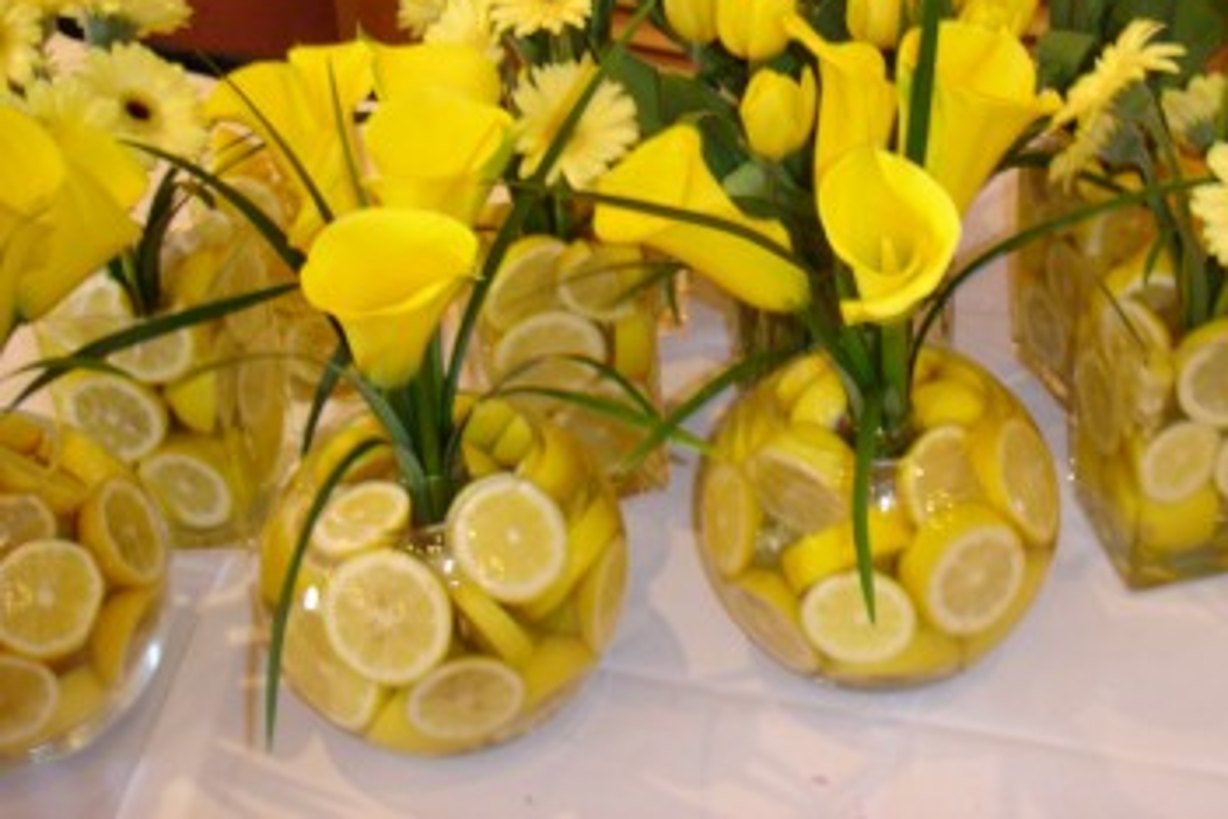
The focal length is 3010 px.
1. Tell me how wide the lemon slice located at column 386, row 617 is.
approximately 0.05 m
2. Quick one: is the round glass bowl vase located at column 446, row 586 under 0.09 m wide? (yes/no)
no
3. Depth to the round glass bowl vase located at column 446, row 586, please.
approximately 1.31 m
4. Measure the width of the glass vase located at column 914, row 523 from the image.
approximately 0.16 m
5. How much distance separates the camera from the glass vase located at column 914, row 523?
approximately 1.34 m
